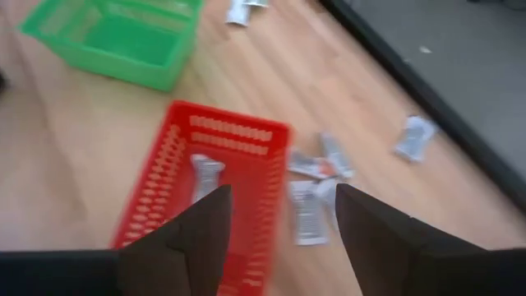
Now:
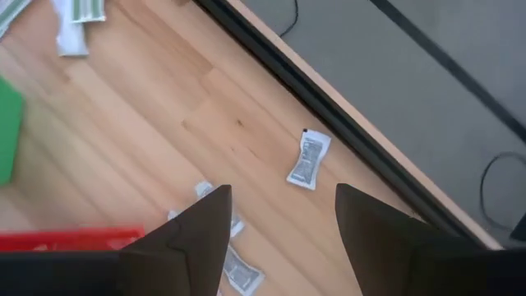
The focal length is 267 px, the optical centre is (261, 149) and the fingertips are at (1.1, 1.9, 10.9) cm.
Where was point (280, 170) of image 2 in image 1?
[386, 140]
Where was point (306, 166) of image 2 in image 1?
[411, 142]
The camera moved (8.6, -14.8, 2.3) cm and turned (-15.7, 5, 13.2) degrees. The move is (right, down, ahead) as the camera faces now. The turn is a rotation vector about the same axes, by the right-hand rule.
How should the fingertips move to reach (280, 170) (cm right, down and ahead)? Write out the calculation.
Match in image 1: (386, 140)
Lens distortion: small
With the camera's turn undone = (386, 140) rotated by (15.7, -5, -13.2) degrees = (351, 39)
Parallax in y = 39 − 170 = -131 px
Pixels from centre = 39 − 149 = -110 px
Depth = (focal length × move down − pixels from centre × move ahead) ÷ parallax = (267 × (-14.8) − (-110) × 2.3) ÷ (-131) = (-3951.6 − (-253)) ÷ (-131) = -3698.6 ÷ (-131) = 28.2 cm
Right of the camera = (x − centre x) × depth ÷ focal length = (280 − 261) × 28.2 ÷ 267 = 2.0 cm
Down from the camera = (y − centre y) × depth ÷ focal length = (170 − 149) × 28.2 ÷ 267 = 2.2 cm
From the fingertips = (right, down, depth) − fingertips = (2.0, 2.2, 28.2) − (1.1, 1.9, 10.9) = (0.9, 0.3, 17.3) cm
If I closed now, would that point be between the fingertips? no
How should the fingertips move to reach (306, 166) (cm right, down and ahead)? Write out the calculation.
Match in image 1: (411, 142)
Lens distortion: small
With the camera's turn undone = (411, 142) rotated by (15.7, -5, -13.2) degrees = (376, 36)
Parallax in y = 36 − 166 = -130 px
Pixels from centre = 36 − 149 = -113 px
Depth = (focal length × move down − pixels from centre × move ahead) ÷ parallax = (267 × (-14.8) − (-113) × 2.3) ÷ (-130) = (-3951.6 − (-259.9)) ÷ (-130) = -3691.7 ÷ (-130) = 28.4 cm
Right of the camera = (x − centre x) × depth ÷ focal length = (306 − 261) × 28.4 ÷ 267 = 4.8 cm
Down from the camera = (y − centre y) × depth ÷ focal length = (166 − 149) × 28.4 ÷ 267 = 1.8 cm
From the fingertips = (right, down, depth) − fingertips = (4.8, 1.8, 28.4) − (1.1, 1.9, 10.9) = (3.7, -0.1, 17.5) cm
If I closed now, would that point be between the fingertips? no
